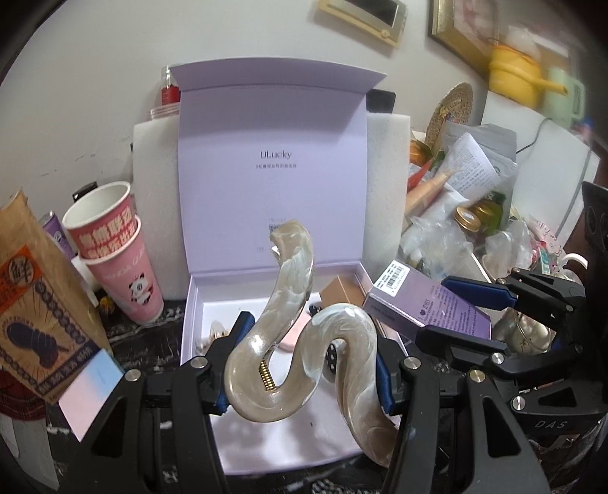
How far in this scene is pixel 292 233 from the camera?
11.0 cm

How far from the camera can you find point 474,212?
1.207 ft

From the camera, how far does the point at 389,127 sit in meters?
0.246

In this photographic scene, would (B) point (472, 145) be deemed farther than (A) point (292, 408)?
Yes

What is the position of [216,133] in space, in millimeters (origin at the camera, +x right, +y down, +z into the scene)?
(-96, -137, 219)

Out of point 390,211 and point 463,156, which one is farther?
point 463,156

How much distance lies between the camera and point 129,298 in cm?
21.7

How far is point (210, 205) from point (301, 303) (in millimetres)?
195

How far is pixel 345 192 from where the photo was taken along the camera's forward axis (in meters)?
0.273

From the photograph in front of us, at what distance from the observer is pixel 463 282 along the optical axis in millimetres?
135

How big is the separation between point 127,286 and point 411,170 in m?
0.532

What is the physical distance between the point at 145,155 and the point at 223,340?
0.243 meters

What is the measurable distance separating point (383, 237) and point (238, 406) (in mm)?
287

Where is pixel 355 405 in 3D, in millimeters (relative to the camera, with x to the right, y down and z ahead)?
(19, 55, 72)

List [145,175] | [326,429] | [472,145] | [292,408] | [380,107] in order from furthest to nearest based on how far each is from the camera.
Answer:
[472,145] > [380,107] > [145,175] > [326,429] > [292,408]

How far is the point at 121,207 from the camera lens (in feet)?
0.554

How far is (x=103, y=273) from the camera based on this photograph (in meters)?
0.178

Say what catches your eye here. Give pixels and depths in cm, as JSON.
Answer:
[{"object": "lilac gift box", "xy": [274, 182], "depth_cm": 25.1}]
